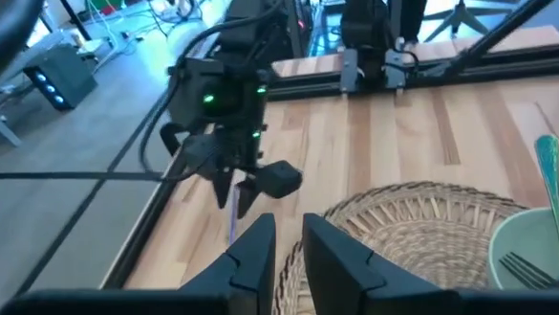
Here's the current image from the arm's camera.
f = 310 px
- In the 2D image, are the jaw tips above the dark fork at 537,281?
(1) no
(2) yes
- (2)
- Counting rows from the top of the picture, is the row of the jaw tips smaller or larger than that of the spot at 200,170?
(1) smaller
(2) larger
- (2)
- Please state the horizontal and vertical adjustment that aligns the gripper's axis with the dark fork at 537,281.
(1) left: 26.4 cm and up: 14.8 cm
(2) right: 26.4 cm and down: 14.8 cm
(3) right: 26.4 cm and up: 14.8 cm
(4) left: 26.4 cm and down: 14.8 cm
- (2)
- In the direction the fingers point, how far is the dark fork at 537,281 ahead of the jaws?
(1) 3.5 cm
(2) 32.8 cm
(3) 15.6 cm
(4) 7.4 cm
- (3)
